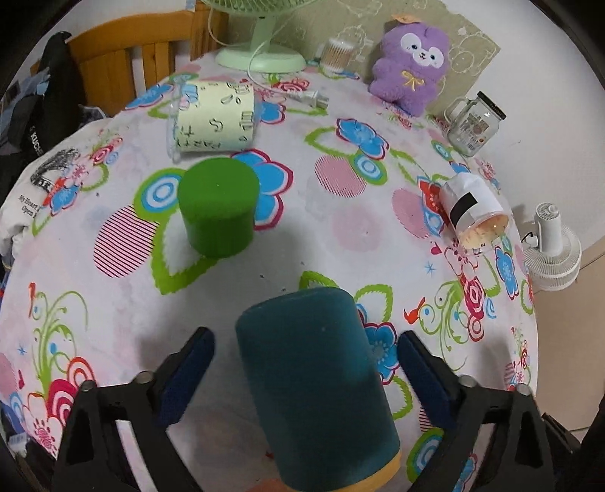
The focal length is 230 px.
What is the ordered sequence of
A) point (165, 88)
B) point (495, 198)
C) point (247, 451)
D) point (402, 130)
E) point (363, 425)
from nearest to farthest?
point (363, 425), point (247, 451), point (495, 198), point (165, 88), point (402, 130)

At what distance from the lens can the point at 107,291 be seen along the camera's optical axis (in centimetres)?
11.9

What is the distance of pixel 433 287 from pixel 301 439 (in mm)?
174

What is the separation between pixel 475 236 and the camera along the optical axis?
0.231m

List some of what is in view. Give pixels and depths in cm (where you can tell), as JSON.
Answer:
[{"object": "dark teal cup", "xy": [315, 382], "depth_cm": 8.9}, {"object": "green cup", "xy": [217, 206], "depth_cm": 11.7}, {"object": "white-wrapped clear cup", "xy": [472, 210]}, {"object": "pale printed cup", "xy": [211, 117], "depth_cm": 13.9}, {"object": "glass jar", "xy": [474, 125]}]

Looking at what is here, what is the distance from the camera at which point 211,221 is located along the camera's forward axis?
0.115 m

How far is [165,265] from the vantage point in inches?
5.48

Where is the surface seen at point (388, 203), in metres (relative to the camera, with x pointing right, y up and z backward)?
(0.083, 0.061, -0.217)

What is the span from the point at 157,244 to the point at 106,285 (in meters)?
0.051

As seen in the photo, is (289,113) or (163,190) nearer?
(163,190)

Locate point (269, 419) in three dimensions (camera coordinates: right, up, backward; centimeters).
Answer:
(-1.7, -7.3, -9.0)

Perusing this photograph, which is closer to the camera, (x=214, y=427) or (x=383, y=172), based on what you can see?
(x=214, y=427)

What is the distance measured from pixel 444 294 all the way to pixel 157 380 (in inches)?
8.95

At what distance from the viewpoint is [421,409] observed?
0.144 meters

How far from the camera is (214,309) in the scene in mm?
138

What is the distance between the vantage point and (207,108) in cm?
13.3

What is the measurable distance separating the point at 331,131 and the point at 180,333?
258mm

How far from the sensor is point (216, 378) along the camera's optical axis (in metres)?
0.122
